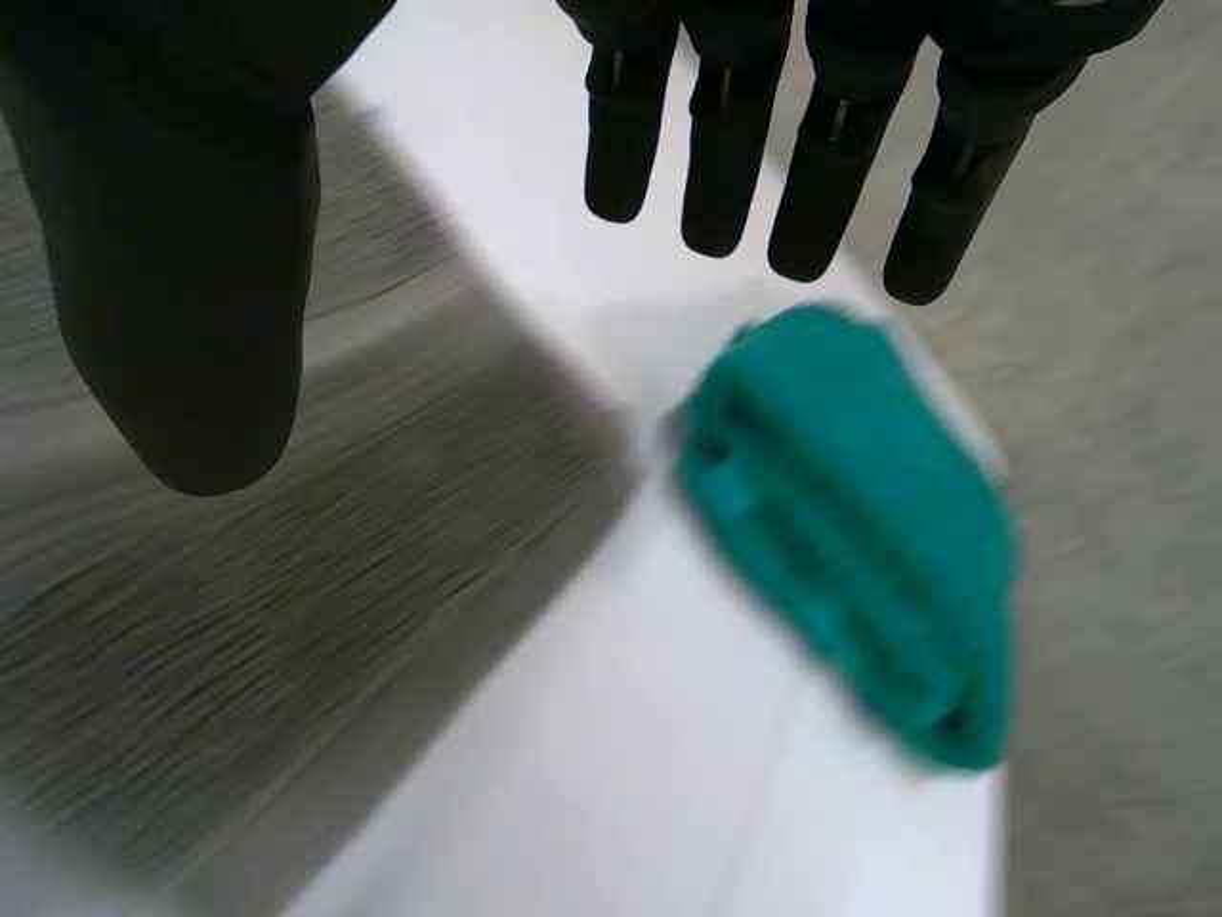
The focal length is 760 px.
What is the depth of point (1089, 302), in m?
0.570
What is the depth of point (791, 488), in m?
0.276
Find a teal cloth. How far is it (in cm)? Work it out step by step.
Position in the image: (833, 488)
Edge pixels: (733, 341), (1006, 731)
Size in the image = √((1006 − 733)² + (731 − 341)²) = 476 px
Real size ≈ 17.6 cm
Distance = focal length × real size / size in the image = 760 × 17.6 / 476 = 28.1 cm
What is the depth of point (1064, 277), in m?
0.569
